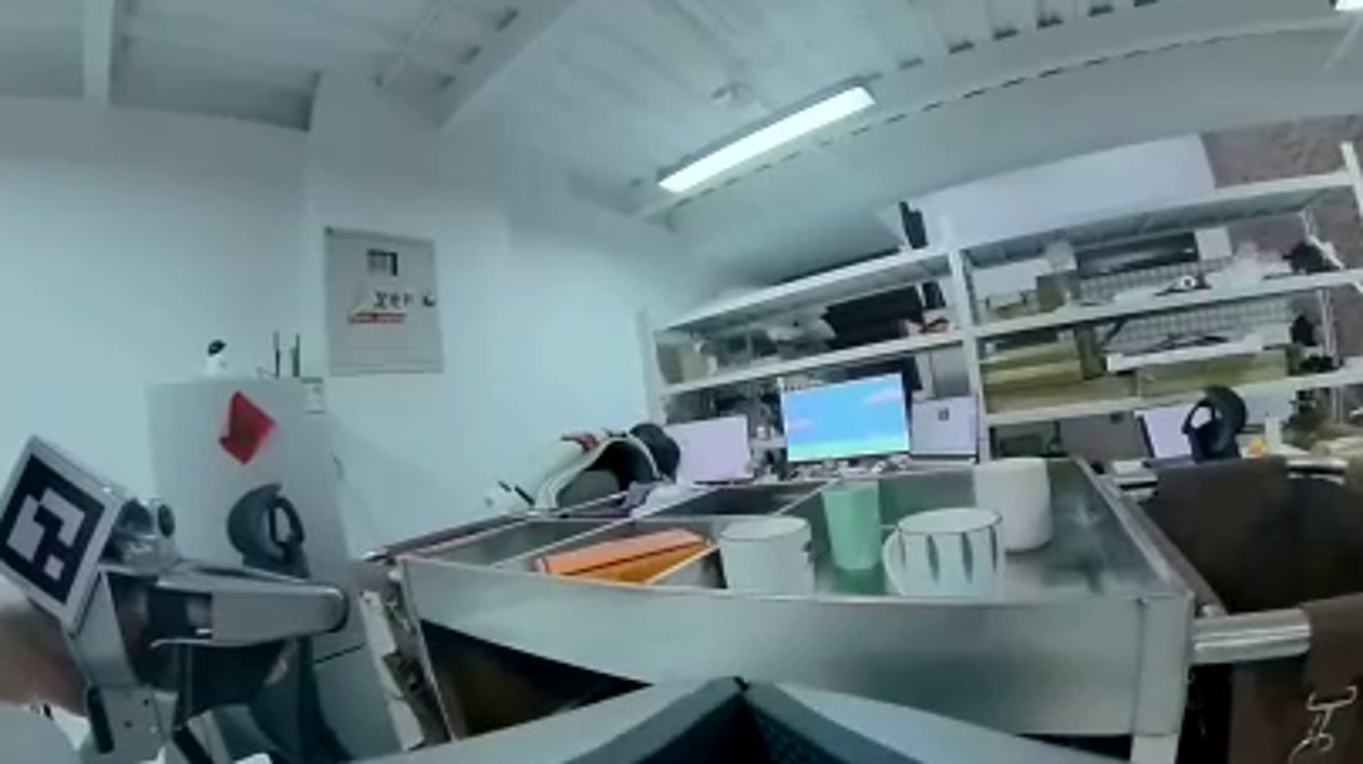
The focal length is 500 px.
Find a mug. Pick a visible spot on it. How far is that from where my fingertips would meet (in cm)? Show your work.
Where the fingertips would meet: at (714, 677), depth ≈ 10.7 cm
Mug: at (772, 546), depth ≈ 39.3 cm
Ahead = object depth − fingertip depth = 39.3 − 10.7 = 28.6 cm
Right of the fingertips ≈ 2.8 cm
Down from the fingertips ≈ 3.2 cm
Total distance = √(ahead² + right² + down²) = √(28.6² + 2.8² + 3.2²) = 28.9 cm
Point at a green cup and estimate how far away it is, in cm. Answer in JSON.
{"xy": [853, 506], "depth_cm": 54.7}
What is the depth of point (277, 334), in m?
1.392
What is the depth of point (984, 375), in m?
2.222
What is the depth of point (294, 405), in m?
1.192
